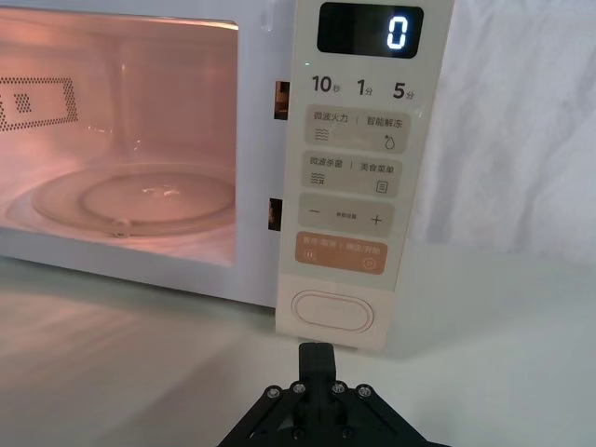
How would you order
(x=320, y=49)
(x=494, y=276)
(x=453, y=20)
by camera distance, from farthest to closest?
(x=453, y=20) > (x=494, y=276) > (x=320, y=49)

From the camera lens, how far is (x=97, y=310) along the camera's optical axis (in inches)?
11.84

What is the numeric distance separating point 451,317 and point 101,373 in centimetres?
28.8

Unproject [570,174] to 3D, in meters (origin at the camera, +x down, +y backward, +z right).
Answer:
(-0.069, -0.493, 0.371)

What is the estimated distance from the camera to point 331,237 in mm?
238

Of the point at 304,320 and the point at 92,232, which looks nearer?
the point at 304,320

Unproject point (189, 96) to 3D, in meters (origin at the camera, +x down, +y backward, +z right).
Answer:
(-0.187, -0.528, -0.155)

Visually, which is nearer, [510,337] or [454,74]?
[510,337]

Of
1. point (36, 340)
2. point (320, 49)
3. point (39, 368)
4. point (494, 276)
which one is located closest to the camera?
point (320, 49)

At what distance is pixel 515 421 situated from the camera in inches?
9.34

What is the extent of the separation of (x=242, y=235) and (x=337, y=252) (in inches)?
2.58

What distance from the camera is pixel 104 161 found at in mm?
513

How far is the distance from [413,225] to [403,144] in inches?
14.53

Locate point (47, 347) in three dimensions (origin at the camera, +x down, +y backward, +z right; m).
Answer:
(0.087, -0.260, -0.178)

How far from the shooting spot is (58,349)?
259 millimetres

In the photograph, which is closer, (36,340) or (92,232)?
(36,340)

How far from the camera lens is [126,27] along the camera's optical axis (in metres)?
0.46

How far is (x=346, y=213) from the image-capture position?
0.23 m

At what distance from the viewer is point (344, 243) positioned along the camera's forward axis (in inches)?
9.34

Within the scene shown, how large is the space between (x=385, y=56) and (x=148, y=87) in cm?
44.0

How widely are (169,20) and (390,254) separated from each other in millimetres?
192

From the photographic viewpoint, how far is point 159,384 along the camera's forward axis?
24.0 centimetres

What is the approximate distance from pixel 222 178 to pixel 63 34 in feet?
0.81
